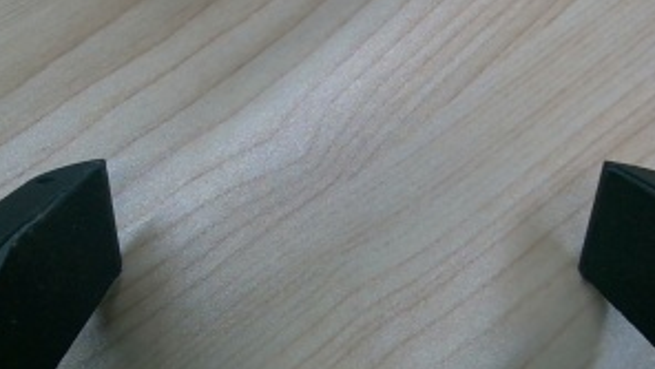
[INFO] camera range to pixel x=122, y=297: 12.7 cm
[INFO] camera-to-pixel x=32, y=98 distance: 14.7 cm
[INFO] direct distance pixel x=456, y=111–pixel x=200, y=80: 8.1 cm
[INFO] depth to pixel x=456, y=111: 15.0 cm
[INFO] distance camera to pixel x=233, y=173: 14.0 cm
